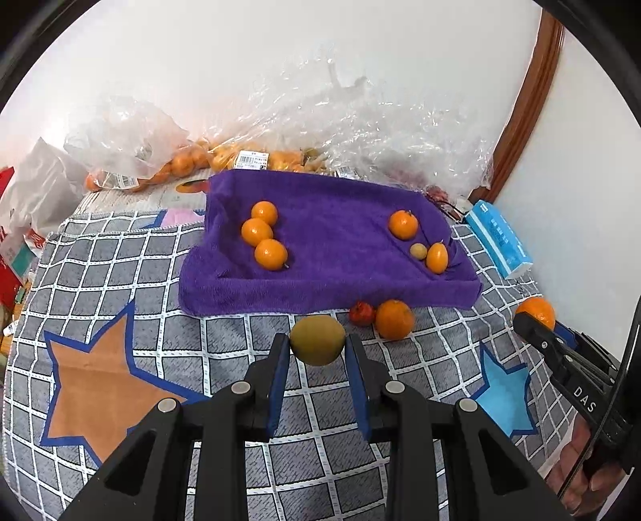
1. How far is the checked cloth @ (240, 361) from me, looking through this camera? I need it in millimetres. No need to be exact. Just the number.
191
2. What's the z-distance of the yellow-green fruit @ (317, 340) from the camera? I need it in millimetres. No need to be exact. Just the number.
112
3. What is the distance between the camera and the surface at (278, 181)? I need it in millimetres. No need to be exact. Just the number.
333
4. What's the camera depth reading for the surface at (239, 138)? I need it in millimetres. No need to be exact. Just the number.
345
5. whether the surface at (390, 368) is farther from the viewer than the surface at (299, 452)
Yes.
6. Looking at this photo, what's the depth of the surface at (218, 254)? I need it in millimetres. No need to be exact. Just the number.
210
